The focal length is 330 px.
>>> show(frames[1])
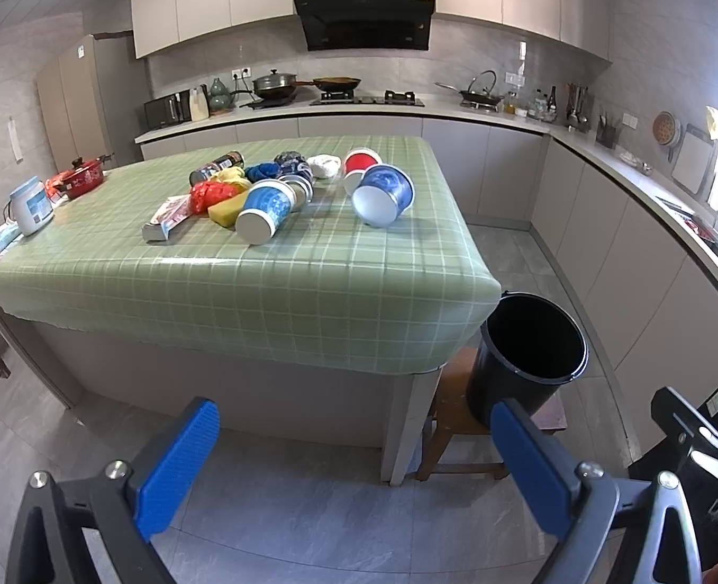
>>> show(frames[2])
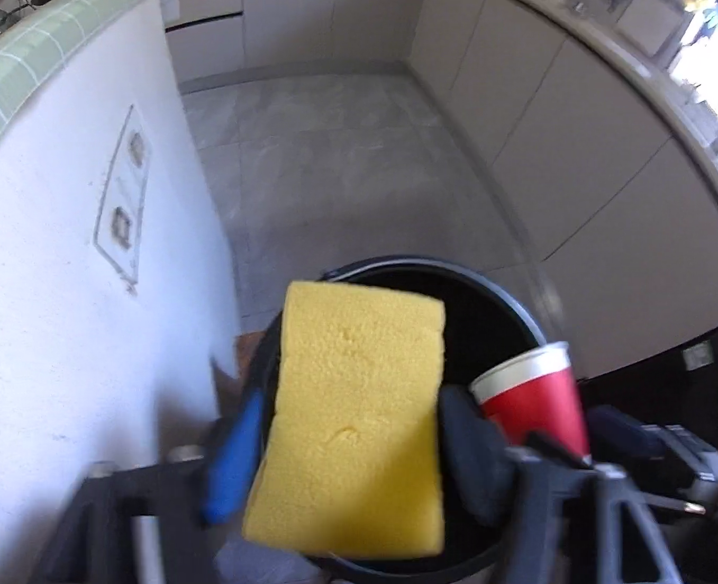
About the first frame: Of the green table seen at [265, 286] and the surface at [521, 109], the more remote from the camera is the surface at [521, 109].
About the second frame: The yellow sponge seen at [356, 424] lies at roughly 3.6 inches from the camera.
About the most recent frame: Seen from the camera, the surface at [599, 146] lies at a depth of 25.6 inches.
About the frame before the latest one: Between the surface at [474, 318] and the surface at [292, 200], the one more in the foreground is the surface at [474, 318].
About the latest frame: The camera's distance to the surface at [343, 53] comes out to 54.2 inches.
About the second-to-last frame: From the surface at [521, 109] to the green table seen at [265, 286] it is 96.6 inches.
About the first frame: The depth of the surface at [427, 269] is 14.9 inches.
